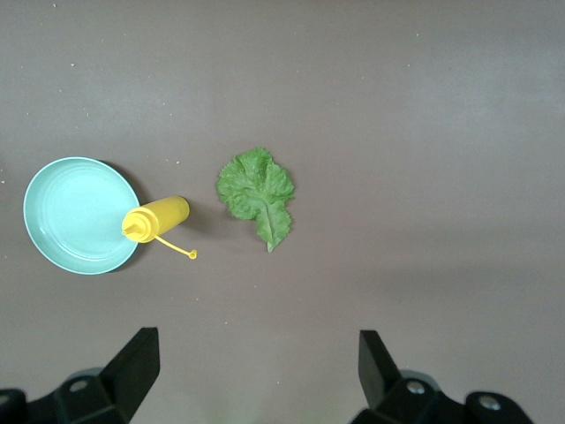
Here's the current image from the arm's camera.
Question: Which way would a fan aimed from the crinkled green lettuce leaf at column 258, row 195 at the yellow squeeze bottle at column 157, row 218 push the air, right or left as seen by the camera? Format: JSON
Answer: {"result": "left"}

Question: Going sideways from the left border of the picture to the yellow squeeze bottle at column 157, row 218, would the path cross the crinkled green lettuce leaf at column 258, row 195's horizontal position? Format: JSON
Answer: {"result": "no"}

